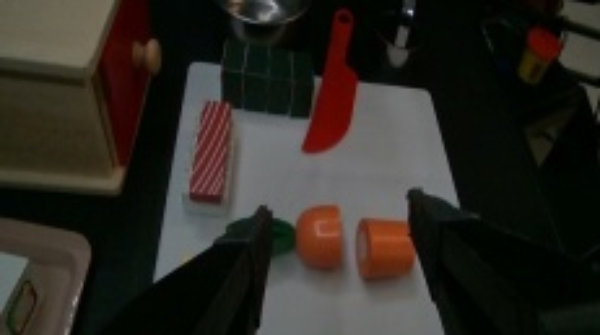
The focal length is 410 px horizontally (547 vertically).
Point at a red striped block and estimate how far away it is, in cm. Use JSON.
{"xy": [209, 177], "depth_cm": 32.0}
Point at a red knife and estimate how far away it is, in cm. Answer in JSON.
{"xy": [333, 107], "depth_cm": 43.2}
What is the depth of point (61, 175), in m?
0.33
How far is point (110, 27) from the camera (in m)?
0.29
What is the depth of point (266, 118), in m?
0.41
